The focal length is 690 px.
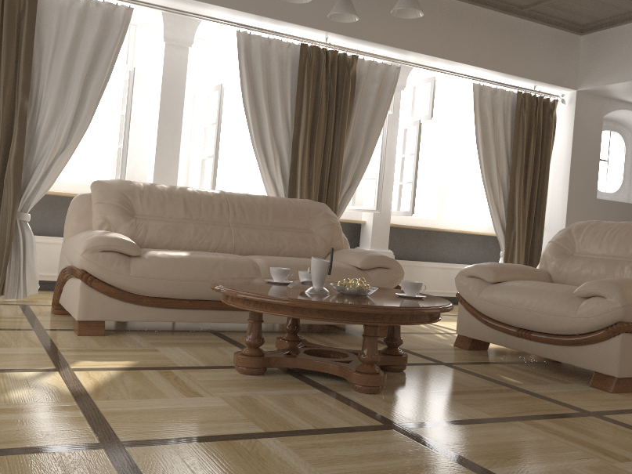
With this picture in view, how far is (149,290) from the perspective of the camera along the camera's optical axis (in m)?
3.87

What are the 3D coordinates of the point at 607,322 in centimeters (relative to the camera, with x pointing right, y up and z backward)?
(145, -42, -347)

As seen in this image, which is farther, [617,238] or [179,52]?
[179,52]

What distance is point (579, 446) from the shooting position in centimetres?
247

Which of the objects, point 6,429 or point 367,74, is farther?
point 367,74

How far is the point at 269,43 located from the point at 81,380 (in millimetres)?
3614

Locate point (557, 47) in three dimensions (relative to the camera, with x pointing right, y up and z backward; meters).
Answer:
(2.39, 1.87, -6.85)

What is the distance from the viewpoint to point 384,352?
3517 mm

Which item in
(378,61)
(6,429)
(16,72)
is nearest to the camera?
(6,429)

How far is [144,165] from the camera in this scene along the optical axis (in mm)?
5923

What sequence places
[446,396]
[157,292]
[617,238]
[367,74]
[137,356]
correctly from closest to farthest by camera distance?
[446,396], [137,356], [157,292], [617,238], [367,74]

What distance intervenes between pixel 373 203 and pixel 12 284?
3253 mm

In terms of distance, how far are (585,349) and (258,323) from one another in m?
1.73

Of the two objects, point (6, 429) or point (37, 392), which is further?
point (37, 392)

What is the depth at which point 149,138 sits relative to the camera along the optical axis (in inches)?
234

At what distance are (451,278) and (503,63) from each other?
2.26 metres

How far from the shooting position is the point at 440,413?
2757mm

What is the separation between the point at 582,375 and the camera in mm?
3869

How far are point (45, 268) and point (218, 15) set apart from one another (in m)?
2.42

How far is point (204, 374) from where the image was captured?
307cm

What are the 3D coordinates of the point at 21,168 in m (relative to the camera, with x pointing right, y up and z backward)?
(-2.02, 0.47, -4.75)

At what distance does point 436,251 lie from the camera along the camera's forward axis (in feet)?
24.3

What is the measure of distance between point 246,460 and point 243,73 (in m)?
4.04
